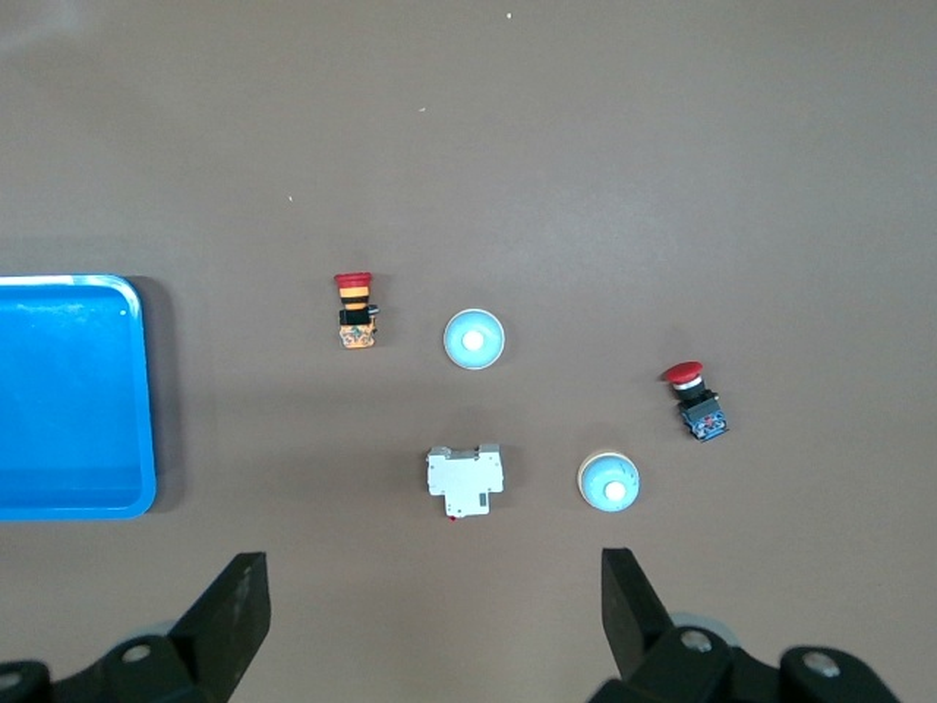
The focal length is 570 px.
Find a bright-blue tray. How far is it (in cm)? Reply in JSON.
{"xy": [76, 431], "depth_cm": 62.6}
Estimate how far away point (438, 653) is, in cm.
64.5
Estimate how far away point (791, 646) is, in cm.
62.9
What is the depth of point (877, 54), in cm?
56.0
